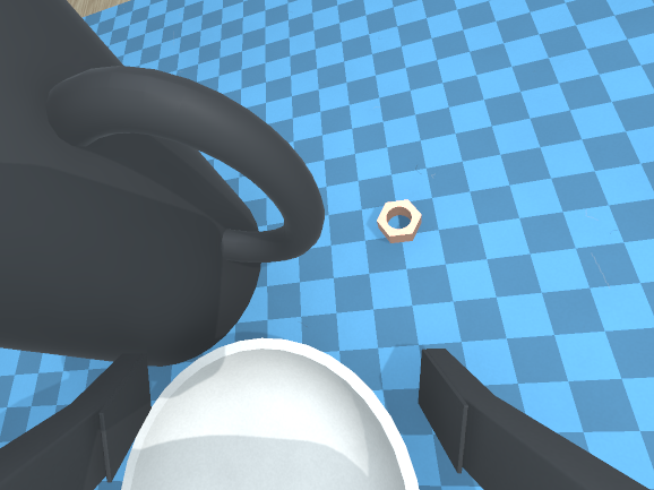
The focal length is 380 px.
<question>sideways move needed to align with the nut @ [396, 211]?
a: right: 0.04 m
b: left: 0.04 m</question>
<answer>a</answer>
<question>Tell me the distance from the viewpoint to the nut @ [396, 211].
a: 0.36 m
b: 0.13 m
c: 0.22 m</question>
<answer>b</answer>
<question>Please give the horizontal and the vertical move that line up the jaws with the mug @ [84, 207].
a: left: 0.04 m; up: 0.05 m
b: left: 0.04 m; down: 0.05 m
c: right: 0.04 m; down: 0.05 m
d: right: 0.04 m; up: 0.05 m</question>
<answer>a</answer>
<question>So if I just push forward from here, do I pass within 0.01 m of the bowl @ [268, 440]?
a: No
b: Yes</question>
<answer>a</answer>
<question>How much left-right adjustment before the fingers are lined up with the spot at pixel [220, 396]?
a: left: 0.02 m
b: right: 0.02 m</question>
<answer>a</answer>
